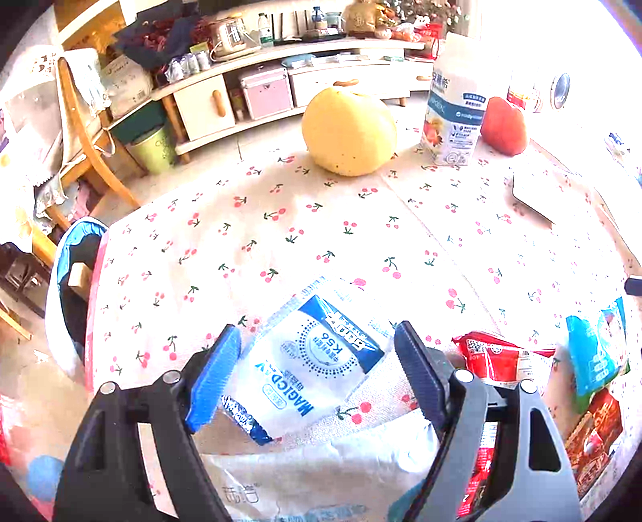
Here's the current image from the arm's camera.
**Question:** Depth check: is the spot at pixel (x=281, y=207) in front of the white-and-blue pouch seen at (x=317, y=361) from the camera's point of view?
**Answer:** no

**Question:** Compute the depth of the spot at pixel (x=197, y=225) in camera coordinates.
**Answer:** 8 inches

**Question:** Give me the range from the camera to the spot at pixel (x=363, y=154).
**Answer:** 7 inches

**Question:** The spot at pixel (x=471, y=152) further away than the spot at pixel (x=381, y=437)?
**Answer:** yes

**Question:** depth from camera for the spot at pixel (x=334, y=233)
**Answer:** 7 inches

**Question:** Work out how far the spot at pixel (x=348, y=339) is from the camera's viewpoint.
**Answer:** 4 inches

